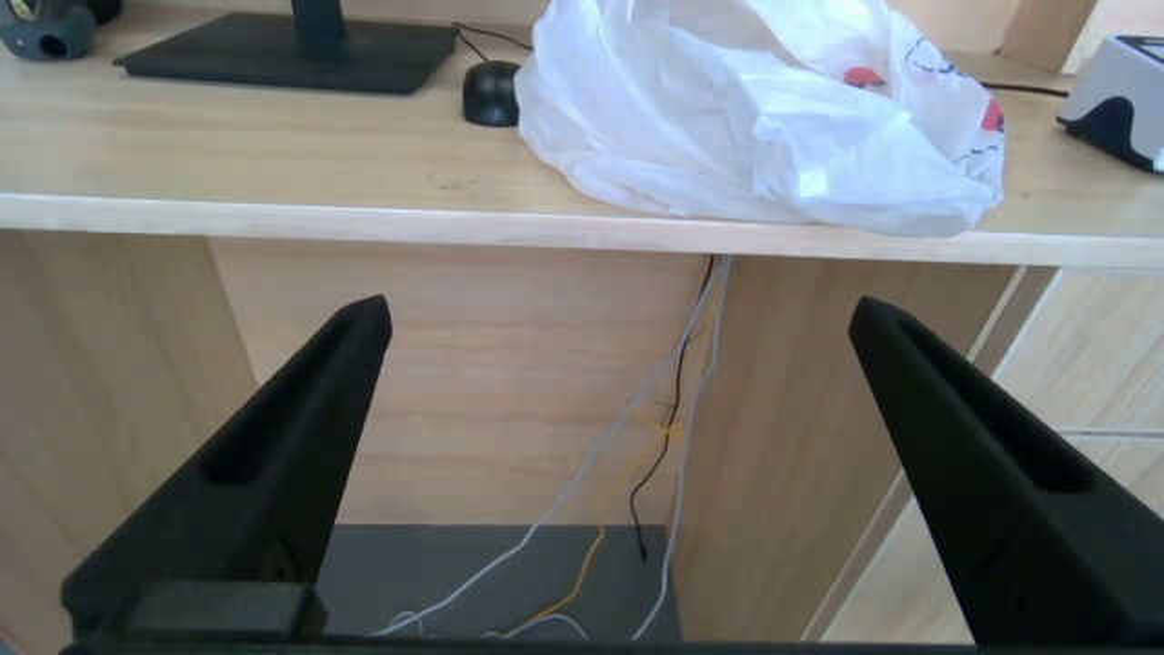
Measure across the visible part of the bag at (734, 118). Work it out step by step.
Real span: about 30.5 cm
Edges: (521, 118), (1003, 118)
Span in the image = 1003 - 521 = 482 px
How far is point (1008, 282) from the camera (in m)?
0.367
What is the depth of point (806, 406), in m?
0.615
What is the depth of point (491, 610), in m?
1.074
